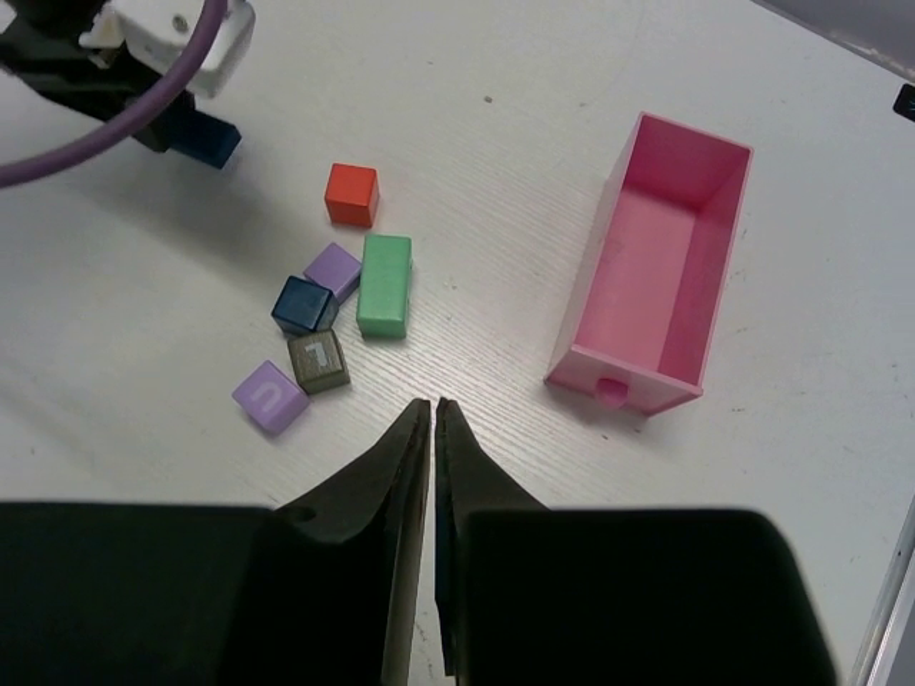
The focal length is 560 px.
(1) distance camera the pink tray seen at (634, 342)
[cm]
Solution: 37.7 cm, roughly.
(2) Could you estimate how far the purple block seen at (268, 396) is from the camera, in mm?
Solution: It's 325 mm away.
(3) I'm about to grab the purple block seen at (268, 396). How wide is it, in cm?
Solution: Probably around 3.6 cm.
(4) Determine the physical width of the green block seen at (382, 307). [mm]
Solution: Something like 30 mm.
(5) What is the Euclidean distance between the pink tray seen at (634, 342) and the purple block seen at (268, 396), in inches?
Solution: I get 9.3 in.
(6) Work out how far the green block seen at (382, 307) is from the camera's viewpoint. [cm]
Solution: The camera is 34.4 cm from the green block seen at (382, 307).
